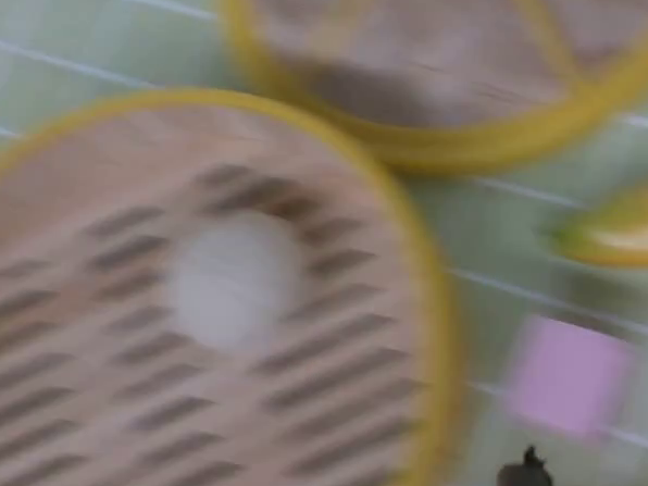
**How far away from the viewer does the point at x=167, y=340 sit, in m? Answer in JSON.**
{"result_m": 0.381}

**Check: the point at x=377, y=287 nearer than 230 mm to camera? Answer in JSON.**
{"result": false}

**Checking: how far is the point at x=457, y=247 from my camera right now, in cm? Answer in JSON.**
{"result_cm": 39.3}

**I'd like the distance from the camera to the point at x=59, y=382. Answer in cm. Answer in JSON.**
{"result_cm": 39.1}

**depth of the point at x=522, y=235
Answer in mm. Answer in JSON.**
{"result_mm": 386}

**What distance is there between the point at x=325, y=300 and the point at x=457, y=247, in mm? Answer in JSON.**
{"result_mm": 61}

